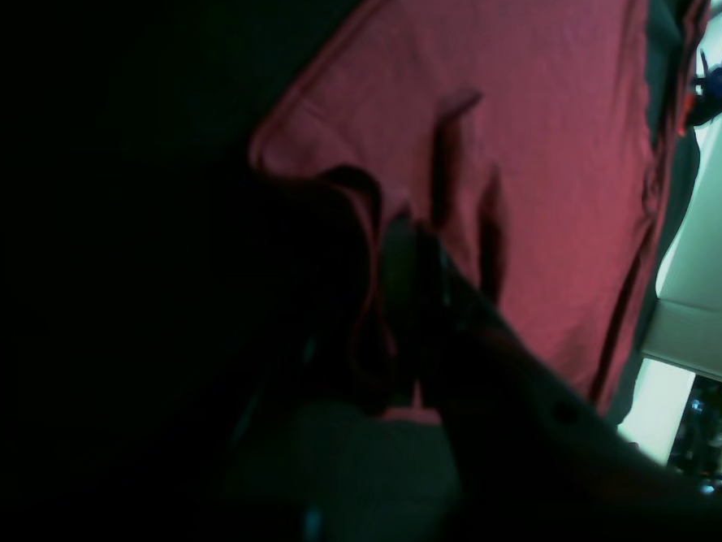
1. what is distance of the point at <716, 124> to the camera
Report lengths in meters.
approx. 0.830m
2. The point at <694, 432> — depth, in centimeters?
approx. 160.7cm
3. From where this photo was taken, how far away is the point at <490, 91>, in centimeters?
approx. 27.0cm
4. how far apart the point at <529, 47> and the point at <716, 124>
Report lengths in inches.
approx. 32.2in
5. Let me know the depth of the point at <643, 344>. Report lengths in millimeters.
approx. 758mm
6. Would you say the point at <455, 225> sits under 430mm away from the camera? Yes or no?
yes
